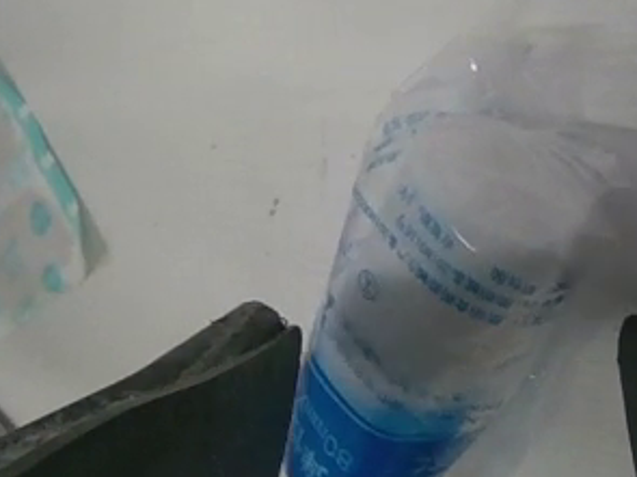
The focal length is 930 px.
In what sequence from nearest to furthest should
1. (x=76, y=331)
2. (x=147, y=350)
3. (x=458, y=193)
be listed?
(x=458, y=193) → (x=147, y=350) → (x=76, y=331)

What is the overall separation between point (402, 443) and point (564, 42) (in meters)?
0.069

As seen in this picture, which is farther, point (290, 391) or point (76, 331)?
point (76, 331)

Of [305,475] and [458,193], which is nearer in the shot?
[458,193]

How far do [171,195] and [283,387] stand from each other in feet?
0.288

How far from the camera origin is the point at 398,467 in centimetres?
15.5

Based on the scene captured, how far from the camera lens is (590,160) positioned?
0.140 meters

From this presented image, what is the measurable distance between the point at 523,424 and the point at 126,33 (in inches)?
4.63

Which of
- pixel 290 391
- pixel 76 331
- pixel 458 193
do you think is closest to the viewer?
pixel 458 193

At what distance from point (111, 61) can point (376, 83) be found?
0.077 metres

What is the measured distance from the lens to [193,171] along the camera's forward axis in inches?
8.36

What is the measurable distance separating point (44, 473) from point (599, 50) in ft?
0.304

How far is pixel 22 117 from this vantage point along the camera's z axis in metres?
0.252

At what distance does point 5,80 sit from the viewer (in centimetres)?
25.1

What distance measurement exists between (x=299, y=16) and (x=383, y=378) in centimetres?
6.9

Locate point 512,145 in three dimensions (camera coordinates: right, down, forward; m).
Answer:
(0.028, -0.013, 0.132)

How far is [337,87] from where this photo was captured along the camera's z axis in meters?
0.171

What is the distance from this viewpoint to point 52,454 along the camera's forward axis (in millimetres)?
91

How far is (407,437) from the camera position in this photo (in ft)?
0.493

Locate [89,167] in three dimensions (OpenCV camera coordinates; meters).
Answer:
(-0.054, -0.018, 0.240)

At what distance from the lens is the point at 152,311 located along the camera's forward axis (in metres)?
0.247

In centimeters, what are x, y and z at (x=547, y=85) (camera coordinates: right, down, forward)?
(3.6, -2.4, 14.0)
